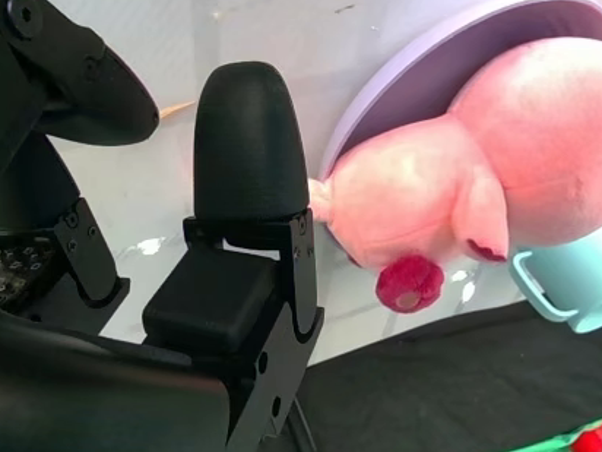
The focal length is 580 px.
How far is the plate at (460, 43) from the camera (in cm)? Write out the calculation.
True size ≈ 13.8 cm
Opposite edges: (340, 118), (594, 2)
Size in the image = √((594 − 340)² + (118 − 2)²) = 279 px
Depth = focal length × true size ÷ size in the image = 580 × 13.8 ÷ 279 = 28.7 cm
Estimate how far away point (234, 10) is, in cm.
24.8
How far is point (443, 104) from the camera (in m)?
0.336
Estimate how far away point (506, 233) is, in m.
0.262
